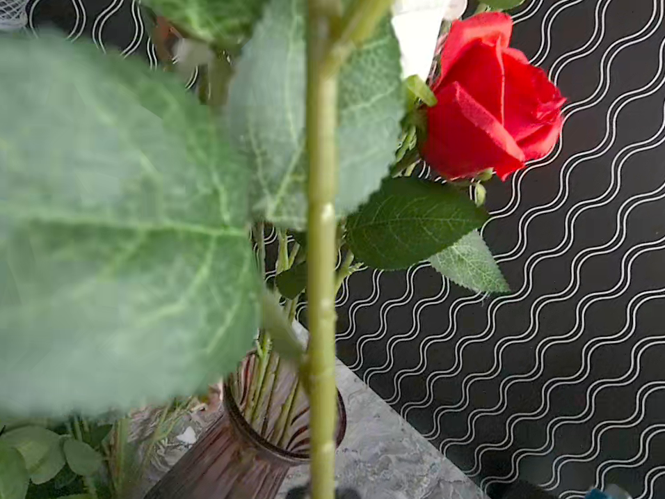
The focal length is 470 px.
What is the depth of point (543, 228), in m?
0.617
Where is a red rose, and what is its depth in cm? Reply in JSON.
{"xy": [496, 116], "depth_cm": 17.6}
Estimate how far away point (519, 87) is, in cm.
18.2
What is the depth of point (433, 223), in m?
0.208
